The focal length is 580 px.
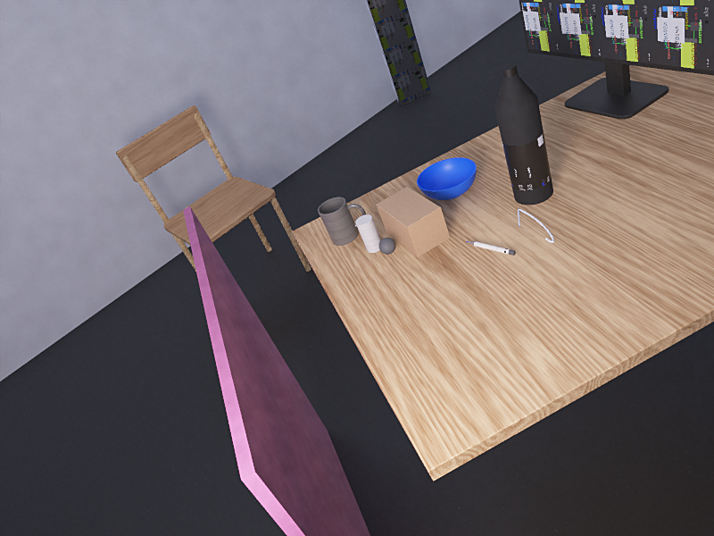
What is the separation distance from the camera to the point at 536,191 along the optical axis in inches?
50.67

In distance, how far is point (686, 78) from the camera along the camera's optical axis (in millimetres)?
1505

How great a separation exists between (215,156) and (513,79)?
1.92m

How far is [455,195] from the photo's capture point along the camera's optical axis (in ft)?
4.60

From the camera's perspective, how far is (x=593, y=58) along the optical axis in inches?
60.30

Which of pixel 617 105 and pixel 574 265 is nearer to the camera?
pixel 574 265

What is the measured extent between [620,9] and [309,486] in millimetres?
1288

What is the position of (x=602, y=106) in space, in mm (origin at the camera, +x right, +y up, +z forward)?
(648, 425, 1520)

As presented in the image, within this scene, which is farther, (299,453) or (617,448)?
(617,448)

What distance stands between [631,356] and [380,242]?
1.980 ft

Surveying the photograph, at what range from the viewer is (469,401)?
3.121 ft

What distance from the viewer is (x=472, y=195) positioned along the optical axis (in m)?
1.43

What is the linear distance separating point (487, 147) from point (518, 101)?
0.41 meters

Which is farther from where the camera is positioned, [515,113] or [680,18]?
[680,18]

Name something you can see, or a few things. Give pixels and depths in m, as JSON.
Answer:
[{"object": "ball", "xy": [387, 246], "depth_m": 1.327}, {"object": "bottle", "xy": [523, 139], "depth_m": 1.213}, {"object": "mug", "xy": [339, 220], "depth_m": 1.410}, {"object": "box", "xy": [413, 221], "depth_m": 1.265}]

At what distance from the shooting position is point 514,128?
3.941ft

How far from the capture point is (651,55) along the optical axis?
54.20 inches

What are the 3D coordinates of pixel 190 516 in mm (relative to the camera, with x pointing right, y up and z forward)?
(-559, -835, 1937)
